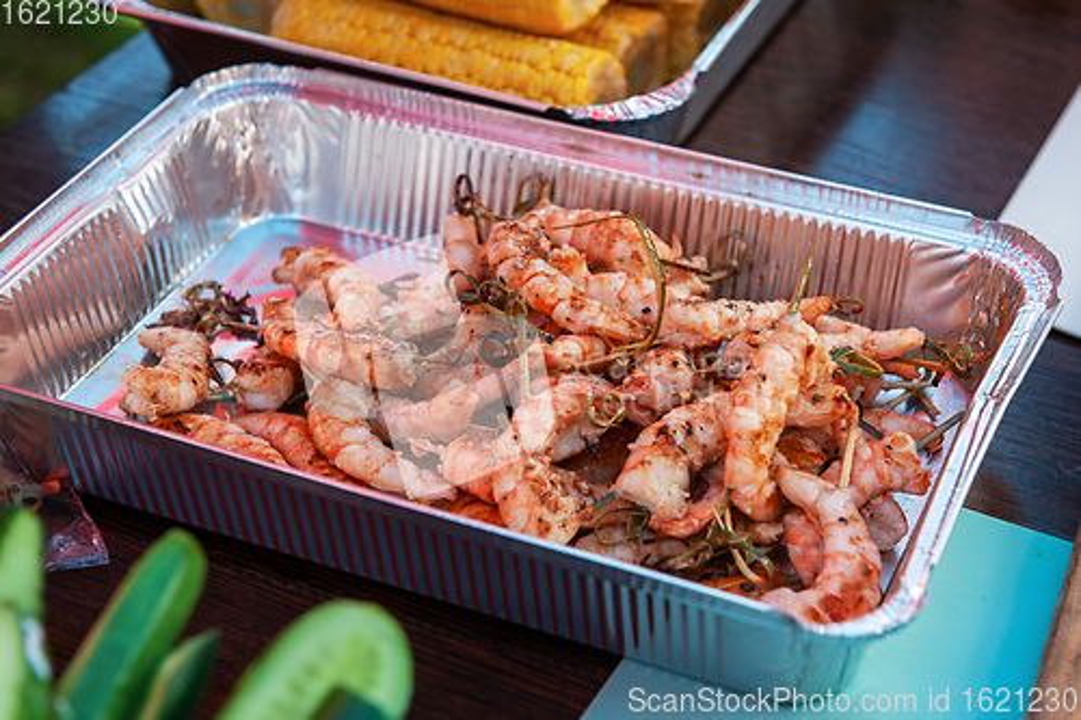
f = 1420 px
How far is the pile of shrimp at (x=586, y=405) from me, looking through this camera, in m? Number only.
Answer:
0.461
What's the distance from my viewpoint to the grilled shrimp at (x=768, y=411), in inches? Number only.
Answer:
17.0
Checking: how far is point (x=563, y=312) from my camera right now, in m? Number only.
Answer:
0.491
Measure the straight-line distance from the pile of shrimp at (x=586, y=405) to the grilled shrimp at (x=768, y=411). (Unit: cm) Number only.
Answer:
6.2
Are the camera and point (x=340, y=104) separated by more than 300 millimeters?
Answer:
yes
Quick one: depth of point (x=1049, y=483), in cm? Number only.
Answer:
49.8
